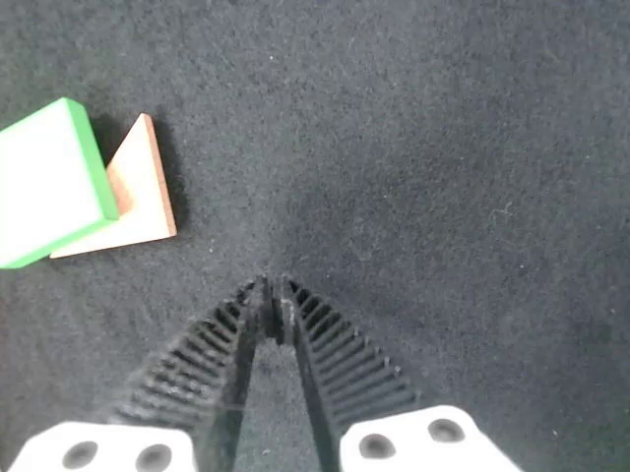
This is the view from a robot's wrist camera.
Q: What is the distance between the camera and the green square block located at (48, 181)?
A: Approximately 0.115 m
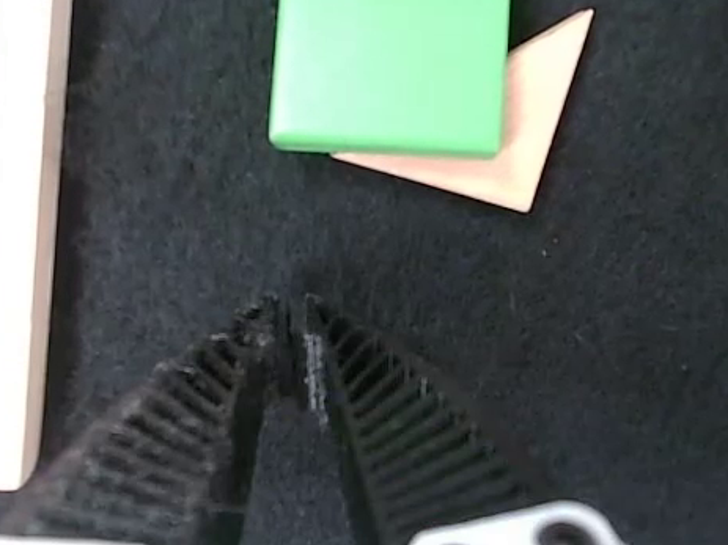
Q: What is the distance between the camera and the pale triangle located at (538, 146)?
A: Approximately 0.117 m
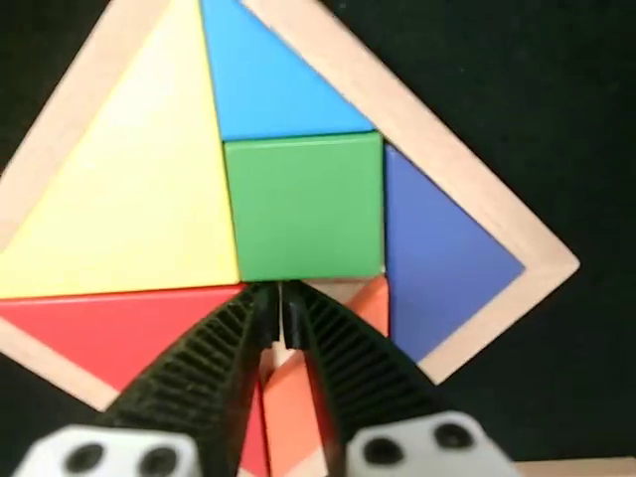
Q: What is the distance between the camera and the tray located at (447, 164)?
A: Approximately 0.112 m
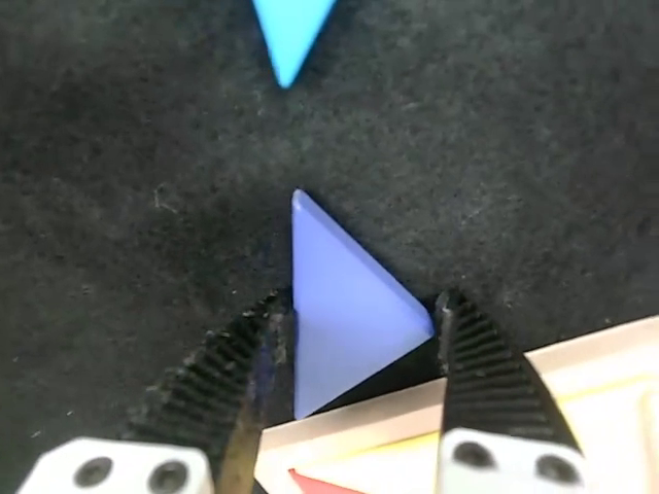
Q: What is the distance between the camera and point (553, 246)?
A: Approximately 0.110 m
